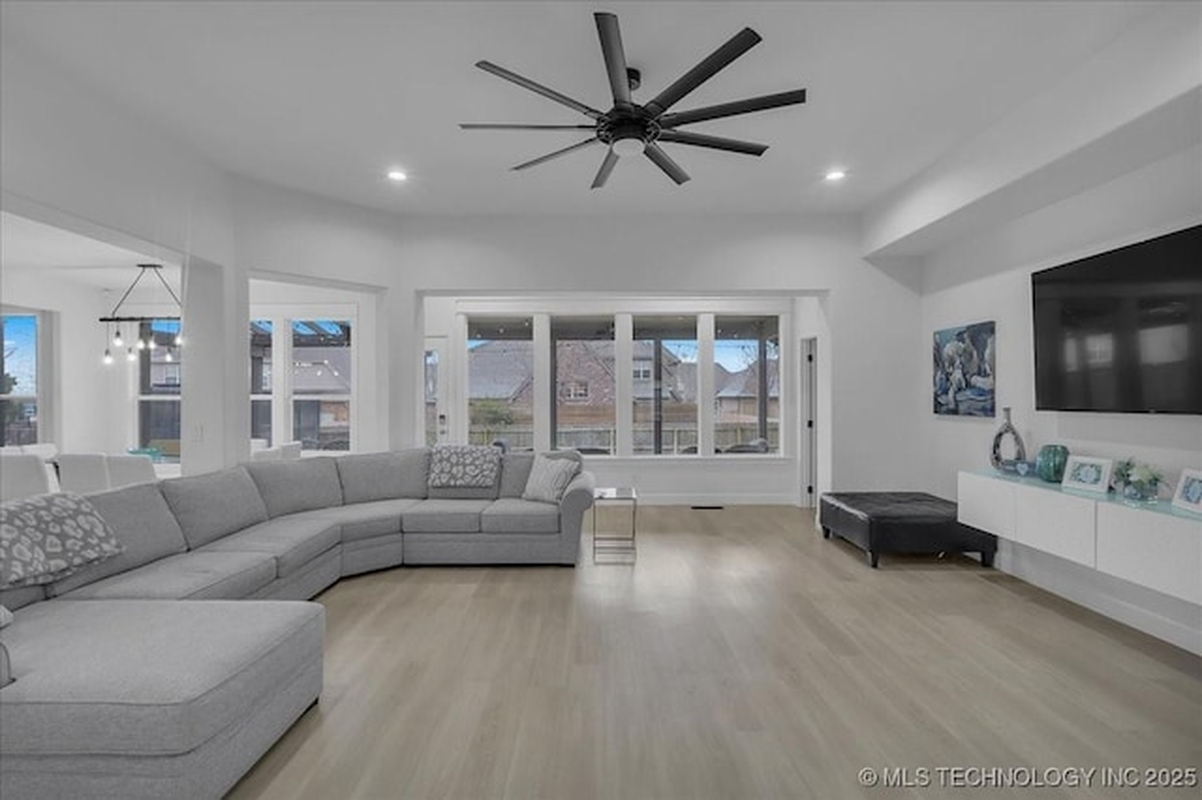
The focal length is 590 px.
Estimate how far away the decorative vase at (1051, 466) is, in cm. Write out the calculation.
Endpoints: (1051, 444), (1051, 483)
Physical size: about 25.2 cm
Size in pixels = 483 - 444 = 39 px
Distance = focal length * physical size / size in pixels = 590 * 25.2 / 39 = 381.2 cm
